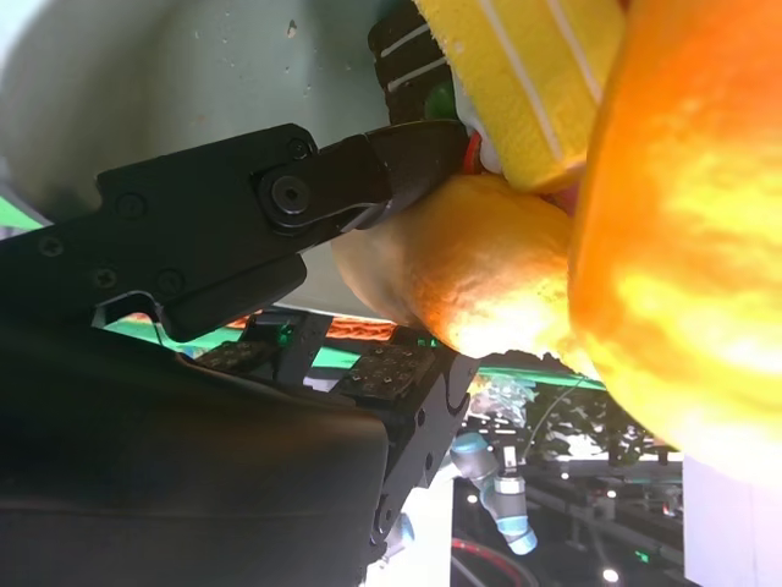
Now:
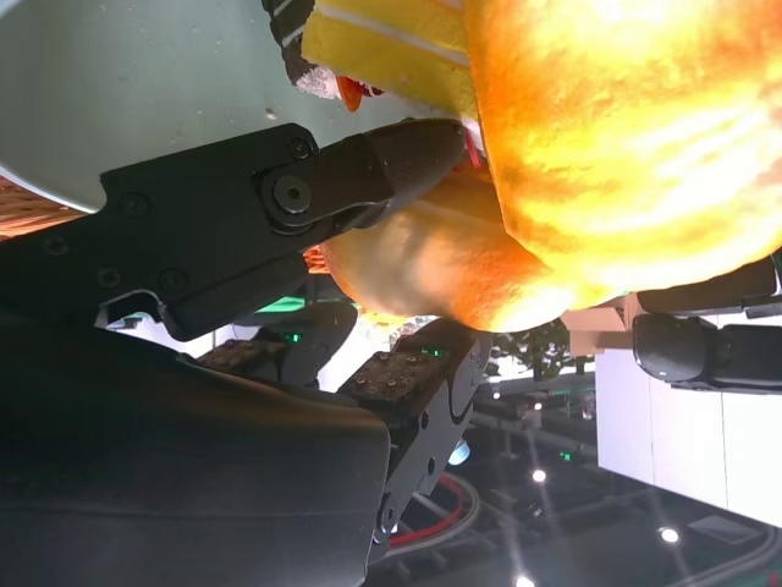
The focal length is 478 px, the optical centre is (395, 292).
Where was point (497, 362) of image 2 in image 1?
[568, 440]
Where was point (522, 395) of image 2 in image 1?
[593, 479]
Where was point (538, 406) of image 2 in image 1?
[611, 494]
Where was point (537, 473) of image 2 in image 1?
[608, 572]
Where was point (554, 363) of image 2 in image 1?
[632, 448]
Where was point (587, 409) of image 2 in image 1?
[669, 504]
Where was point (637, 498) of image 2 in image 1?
out of view
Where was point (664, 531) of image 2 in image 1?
out of view
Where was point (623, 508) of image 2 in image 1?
out of view
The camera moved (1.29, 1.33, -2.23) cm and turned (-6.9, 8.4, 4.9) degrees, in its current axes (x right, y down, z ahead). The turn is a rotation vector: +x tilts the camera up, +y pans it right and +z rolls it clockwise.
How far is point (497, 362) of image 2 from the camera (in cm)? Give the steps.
Match in image 1: (568, 440)
Lens distortion: small
Corrected for the turn = (568, 440) rotated by (6.9, -8.4, -4.9) degrees = (497, 363)
Shift in y = 363 − 362 = 1 px, too small to triangulate
Depth by eye ≈ 485.2 cm
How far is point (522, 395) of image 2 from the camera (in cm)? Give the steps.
Match in image 1: (593, 479)
Lens distortion: small
Corrected for the turn = (593, 479) rotated by (6.9, -8.4, -4.9) degrees = (521, 395)
Shift in x = 521 − 522 = -1 px, too small to triangulate
Depth by eye ≈ 593.8 cm
